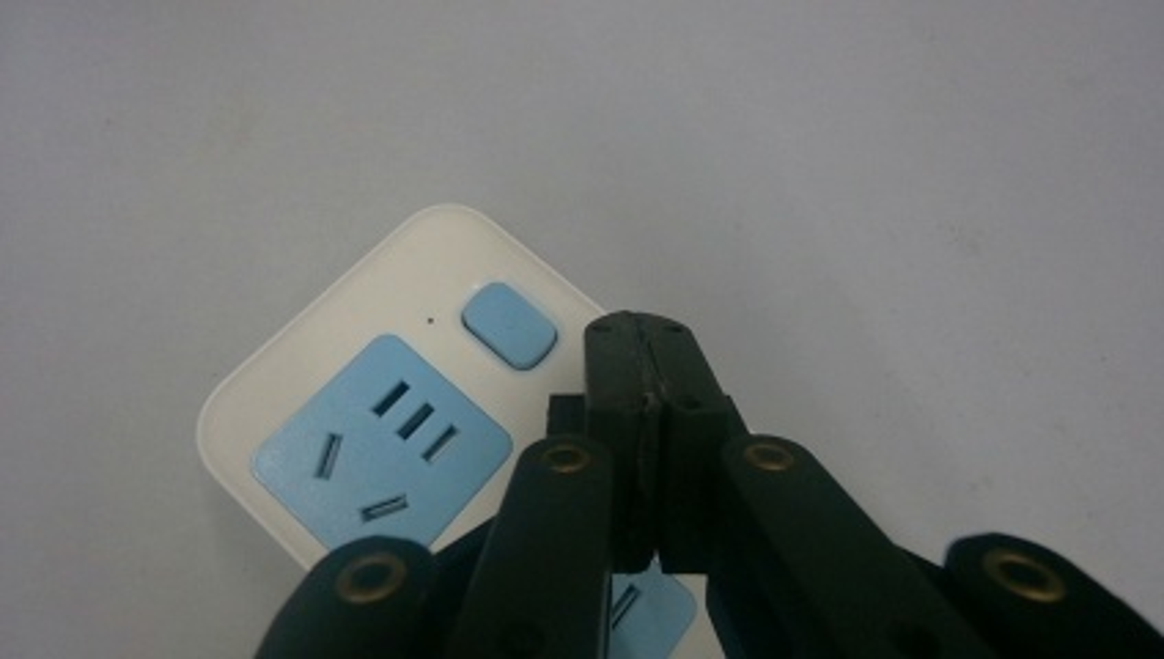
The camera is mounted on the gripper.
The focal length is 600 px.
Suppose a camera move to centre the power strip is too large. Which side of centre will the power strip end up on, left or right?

right

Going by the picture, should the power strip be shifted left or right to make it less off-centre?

right

